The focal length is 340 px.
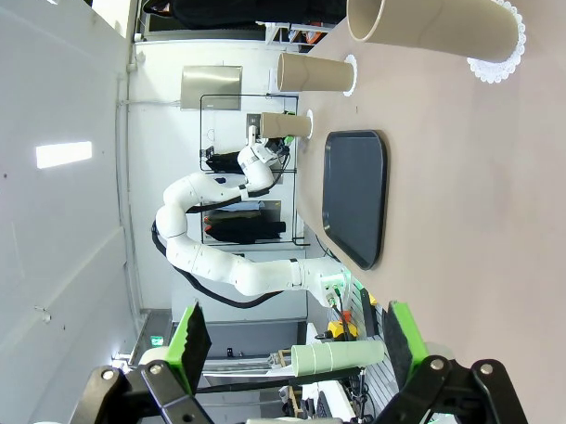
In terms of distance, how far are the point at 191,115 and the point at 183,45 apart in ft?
3.20

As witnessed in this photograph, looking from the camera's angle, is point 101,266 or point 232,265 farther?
point 101,266

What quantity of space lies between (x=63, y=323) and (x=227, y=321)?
3027mm

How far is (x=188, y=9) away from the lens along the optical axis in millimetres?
1992

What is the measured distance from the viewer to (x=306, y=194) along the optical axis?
1136 millimetres

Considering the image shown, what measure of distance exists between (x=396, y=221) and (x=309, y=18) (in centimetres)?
219.8

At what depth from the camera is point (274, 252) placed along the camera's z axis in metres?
4.51

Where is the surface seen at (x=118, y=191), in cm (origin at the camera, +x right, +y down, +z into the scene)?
(-209.1, -26.6, 389.8)

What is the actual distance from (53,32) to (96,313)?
267.8 centimetres

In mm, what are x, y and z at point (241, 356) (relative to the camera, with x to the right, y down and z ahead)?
(-687, 2376, 5128)

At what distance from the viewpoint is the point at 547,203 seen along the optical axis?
231mm

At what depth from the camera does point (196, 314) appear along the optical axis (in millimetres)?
135

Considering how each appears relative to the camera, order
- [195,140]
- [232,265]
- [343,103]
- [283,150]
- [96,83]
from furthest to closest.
[195,140] → [96,83] → [283,150] → [232,265] → [343,103]

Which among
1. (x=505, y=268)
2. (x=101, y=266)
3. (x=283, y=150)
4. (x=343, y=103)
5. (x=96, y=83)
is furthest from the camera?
(x=101, y=266)

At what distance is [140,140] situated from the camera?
159.54 inches

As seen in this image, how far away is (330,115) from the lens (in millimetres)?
848

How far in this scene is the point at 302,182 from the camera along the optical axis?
1.20 meters

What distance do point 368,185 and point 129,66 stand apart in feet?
13.74

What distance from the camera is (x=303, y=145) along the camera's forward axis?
3.818ft

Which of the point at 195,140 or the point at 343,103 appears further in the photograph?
the point at 195,140

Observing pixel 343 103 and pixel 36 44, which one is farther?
pixel 36 44

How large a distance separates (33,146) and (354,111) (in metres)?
2.29

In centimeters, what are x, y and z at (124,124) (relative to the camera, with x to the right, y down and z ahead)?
(-199.8, -110.5, 381.1)
